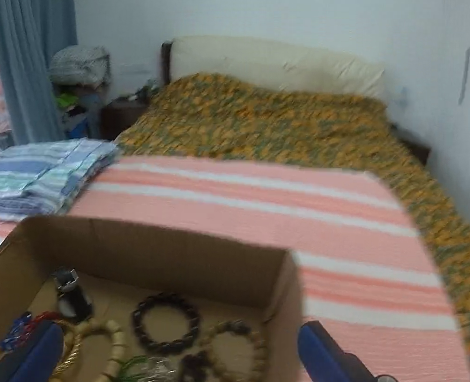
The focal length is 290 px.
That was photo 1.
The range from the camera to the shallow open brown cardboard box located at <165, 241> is 0.8ft.
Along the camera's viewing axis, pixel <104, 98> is 7.1ft out.
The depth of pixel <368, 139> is 5.6ft.
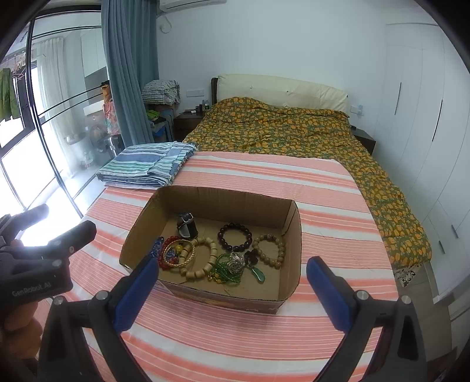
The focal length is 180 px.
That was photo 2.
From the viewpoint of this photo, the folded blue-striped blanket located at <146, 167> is 1.7ft away.
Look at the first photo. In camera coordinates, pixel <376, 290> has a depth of 1.1ft.
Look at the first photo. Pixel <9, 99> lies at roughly 4.0ft from the camera.
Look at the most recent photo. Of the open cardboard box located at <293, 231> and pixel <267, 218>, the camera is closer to the open cardboard box located at <293, 231>.
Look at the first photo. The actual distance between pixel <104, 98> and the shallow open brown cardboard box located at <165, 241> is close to 7.6ft.
